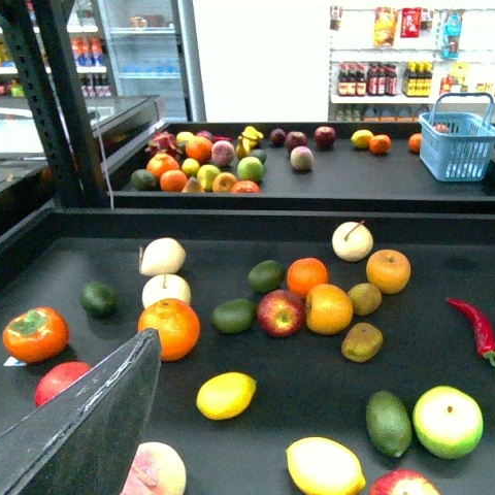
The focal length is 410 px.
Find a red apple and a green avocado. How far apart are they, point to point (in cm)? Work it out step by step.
Red apple: pixel (281, 314), depth ≈ 67.1 cm
Green avocado: pixel (232, 316), depth ≈ 69.0 cm
Gap in the image plane ≈ 8.2 cm
Depth gap = 69.0 - 67.1 = 1.9 cm
Total distance = √(gap in the image plane² + depth gap²) = √(8.2² + 1.9²) = 8.4 cm
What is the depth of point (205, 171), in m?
1.227
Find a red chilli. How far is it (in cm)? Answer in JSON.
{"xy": [475, 326], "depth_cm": 69.6}
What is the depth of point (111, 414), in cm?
7.8
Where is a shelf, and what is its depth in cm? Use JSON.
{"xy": [444, 269], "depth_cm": 87.7}
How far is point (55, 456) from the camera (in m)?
0.064
